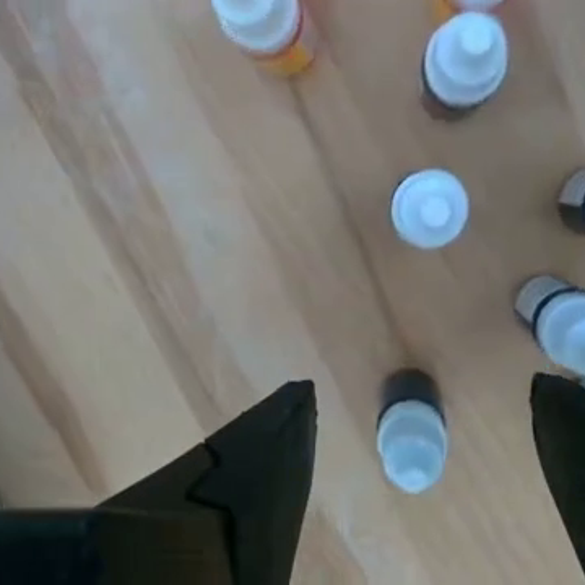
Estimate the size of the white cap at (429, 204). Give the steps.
Physical size: about 1.7 cm
Edges: (429, 169), (429, 247)
Apparent size = 247 - 169 = 78 px
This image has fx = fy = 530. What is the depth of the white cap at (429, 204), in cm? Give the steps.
Distance from the camera = focal length * physical size / apparent size = 530 * 1.7 / 78 = 11.6 cm
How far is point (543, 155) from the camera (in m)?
0.145
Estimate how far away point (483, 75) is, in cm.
10.4
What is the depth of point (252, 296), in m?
0.159
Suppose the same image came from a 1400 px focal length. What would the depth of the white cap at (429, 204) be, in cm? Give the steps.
Distance from the camera = focal length * physical size / apparent size = 1400 * 1.7 / 78 = 30.5 cm
